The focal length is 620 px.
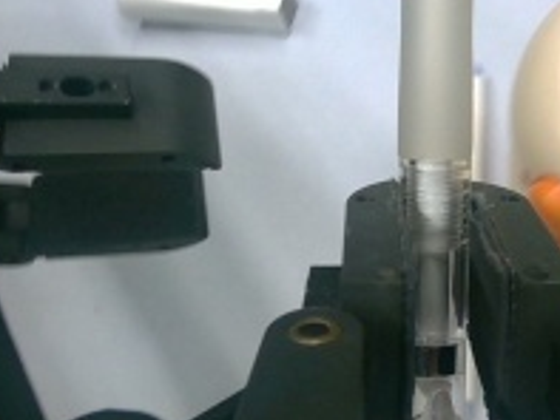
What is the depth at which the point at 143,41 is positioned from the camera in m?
0.332

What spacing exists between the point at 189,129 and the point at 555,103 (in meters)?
0.089

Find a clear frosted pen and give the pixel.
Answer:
[436, 72]

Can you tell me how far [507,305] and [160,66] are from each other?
0.079 m

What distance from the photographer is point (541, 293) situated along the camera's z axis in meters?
0.072

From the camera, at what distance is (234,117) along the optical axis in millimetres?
295

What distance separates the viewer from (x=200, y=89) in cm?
12.4

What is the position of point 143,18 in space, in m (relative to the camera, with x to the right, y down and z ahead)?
(-0.068, -0.098, 0.326)

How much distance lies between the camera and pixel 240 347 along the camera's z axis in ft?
0.829

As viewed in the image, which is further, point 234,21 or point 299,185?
point 234,21

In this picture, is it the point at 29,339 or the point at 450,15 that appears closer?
the point at 450,15

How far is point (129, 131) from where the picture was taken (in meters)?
0.111

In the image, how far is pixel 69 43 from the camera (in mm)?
347

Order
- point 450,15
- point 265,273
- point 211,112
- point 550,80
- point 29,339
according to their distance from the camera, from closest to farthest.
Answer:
point 450,15 < point 211,112 < point 550,80 < point 265,273 < point 29,339

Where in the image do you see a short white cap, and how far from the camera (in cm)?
(206, 4), 30.2 cm

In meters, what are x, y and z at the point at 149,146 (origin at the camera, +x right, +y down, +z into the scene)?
(-0.022, -0.011, 0.110)

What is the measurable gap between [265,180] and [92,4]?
0.158 metres

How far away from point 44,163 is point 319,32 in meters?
0.213

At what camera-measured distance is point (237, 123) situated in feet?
0.964
